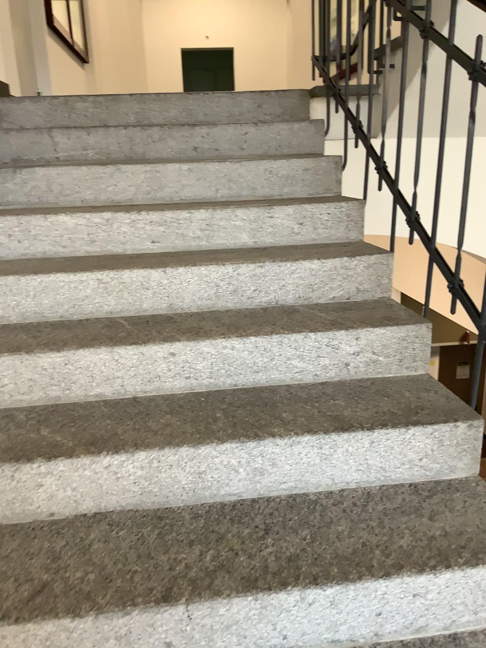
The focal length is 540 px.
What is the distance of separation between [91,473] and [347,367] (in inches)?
29.7

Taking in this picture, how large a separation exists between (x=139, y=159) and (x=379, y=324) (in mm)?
1365

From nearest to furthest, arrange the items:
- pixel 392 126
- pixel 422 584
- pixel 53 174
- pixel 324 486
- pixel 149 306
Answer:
pixel 422 584
pixel 324 486
pixel 149 306
pixel 53 174
pixel 392 126

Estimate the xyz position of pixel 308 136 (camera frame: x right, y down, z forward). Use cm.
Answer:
(32, -87, 260)

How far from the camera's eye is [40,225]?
1979 mm

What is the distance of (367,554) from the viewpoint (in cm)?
112

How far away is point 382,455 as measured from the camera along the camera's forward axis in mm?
1319

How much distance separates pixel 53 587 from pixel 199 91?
2.62 metres

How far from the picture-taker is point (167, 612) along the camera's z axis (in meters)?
0.98

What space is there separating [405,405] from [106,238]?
1.18 metres

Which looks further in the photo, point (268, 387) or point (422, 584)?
point (268, 387)

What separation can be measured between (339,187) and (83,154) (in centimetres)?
112

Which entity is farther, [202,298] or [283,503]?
[202,298]

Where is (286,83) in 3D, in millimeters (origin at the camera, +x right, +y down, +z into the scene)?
(265, -1404, 3238)

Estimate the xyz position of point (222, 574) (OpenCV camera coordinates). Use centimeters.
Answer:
(-4, 51, 106)

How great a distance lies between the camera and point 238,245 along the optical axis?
198 cm

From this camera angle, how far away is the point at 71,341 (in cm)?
153

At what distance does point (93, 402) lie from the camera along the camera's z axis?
144cm

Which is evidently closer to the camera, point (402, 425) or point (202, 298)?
point (402, 425)

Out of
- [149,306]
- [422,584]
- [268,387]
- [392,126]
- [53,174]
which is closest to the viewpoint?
[422,584]

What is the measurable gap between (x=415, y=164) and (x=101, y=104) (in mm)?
1551

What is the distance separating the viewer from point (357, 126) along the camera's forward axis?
2025mm

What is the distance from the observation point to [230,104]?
280cm
